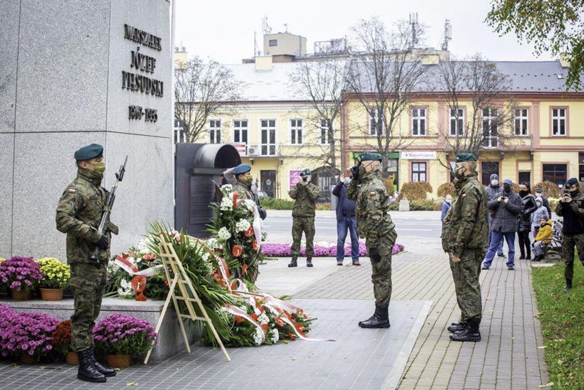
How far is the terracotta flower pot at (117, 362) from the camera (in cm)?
778.1
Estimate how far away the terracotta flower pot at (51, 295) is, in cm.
843.8
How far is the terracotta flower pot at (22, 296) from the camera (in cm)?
837.5
